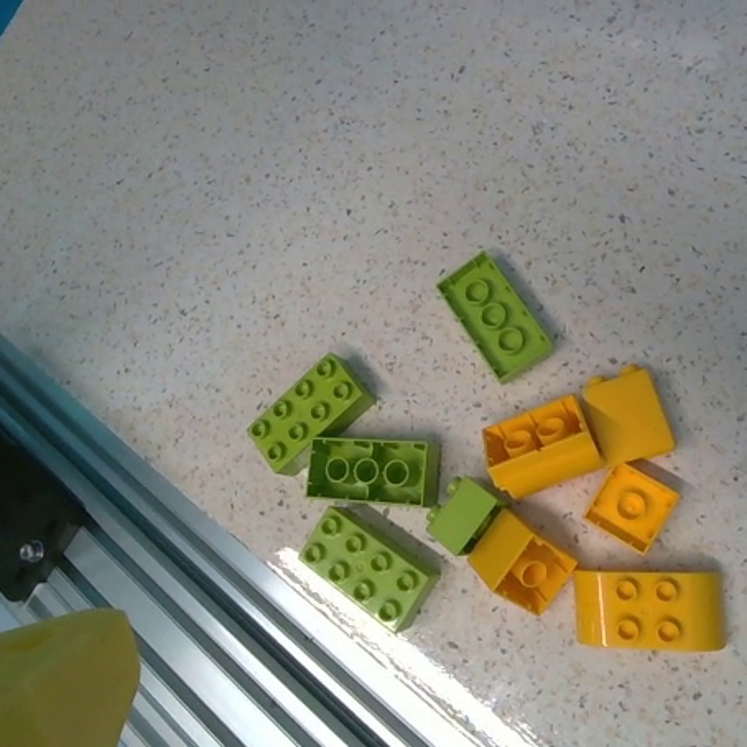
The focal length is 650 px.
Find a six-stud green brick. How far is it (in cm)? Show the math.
Pixel: (374, 571)
Edge pixels: (312, 531), (420, 604)
Size in the image = √((420 - 312)² + (604 - 531)²) = 130 px
Real size ≈ 6.6 cm
Distance from the camera = focal length · real size / size in the image = 650 · 6.6 / 130 = 33.0 cm
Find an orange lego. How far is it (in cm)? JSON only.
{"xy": [542, 448], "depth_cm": 27.9}
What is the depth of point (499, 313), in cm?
32.9
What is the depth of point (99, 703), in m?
0.085
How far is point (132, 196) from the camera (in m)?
0.435
